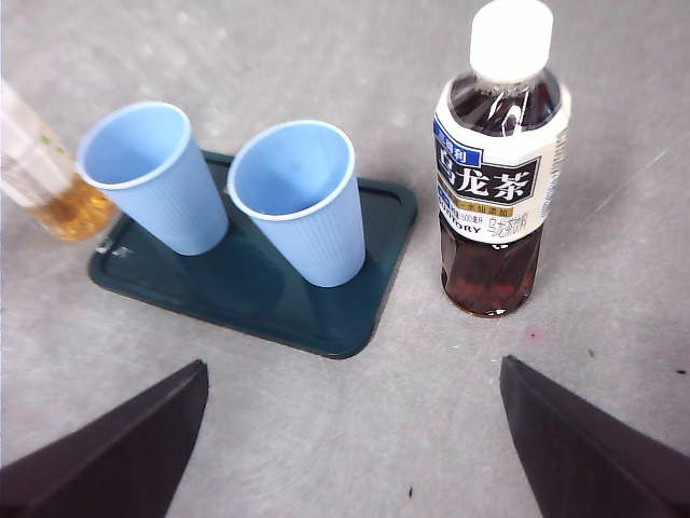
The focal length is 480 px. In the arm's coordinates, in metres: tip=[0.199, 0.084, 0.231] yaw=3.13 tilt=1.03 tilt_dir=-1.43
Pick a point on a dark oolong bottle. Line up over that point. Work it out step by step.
Dark oolong bottle: pixel (498, 173)
Where the gripper would land: (438, 514)
Offset right in the image ≈ 0.053 m
Offset up in the image ≈ 0.112 m
Image right, in the arm's axes = (cos(yaw), sin(yaw)) = (cos(3.13), sin(3.13)) = (-1.000, 0.012)
Image up, in the arm's axes = (-sin(yaw), cos(yaw)) = (-0.012, -1.000)
Move = offset right × image right + offset up × image up = 0.053 × (-1.000, 0.012) + 0.112 × (-0.012, -1.000) = (-0.054, -0.111) m
Goal = tip + move = (0.199, 0.084) + (-0.054, -0.111) = (0.145, -0.027) m
Length of the move = √((-0.054)² + (-0.111)²) = 0.123 m
Lined up before the move (within 0.02 m)? 0.123 ≥ 0.02, so no
